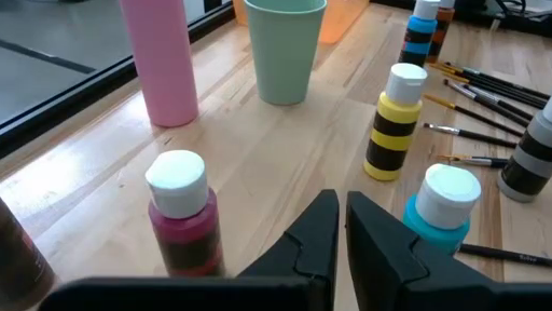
If this photo were mirrored left-to-right, would the light green cup appear on the left or right of the brown bottle at (x=8, y=271)?
left

Would denying that the brown bottle at (x=8, y=271) is to the left of the light green cup be a mistake?
yes

If you swept your gaze across the photo from one side edge to the other, which edge, right or left, should you start from to reach the yellow-and-black banded bottle at (x=396, y=120) as early as possible?
right

To look directly at the yellow-and-black banded bottle at (x=396, y=120), should a person sharing the camera's viewpoint turn right or left?
right

If y increases upward from the bottom of the image, is the y of the yellow-and-black banded bottle at (x=396, y=120) minus the y of the brown bottle at (x=8, y=271) positive or negative?
positive

Suppose someone stood far beyond both objects, looking straight back toward the camera. Which would be nearer to them, the brown bottle at (x=8, y=271) or the light green cup?
the light green cup

